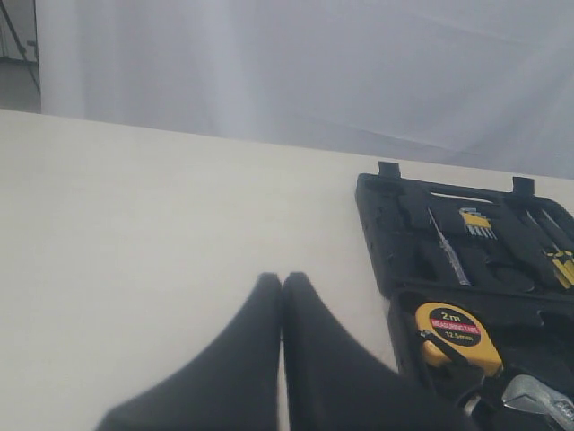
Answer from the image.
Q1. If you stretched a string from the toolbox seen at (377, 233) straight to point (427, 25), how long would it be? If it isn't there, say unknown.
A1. 66.3 centimetres

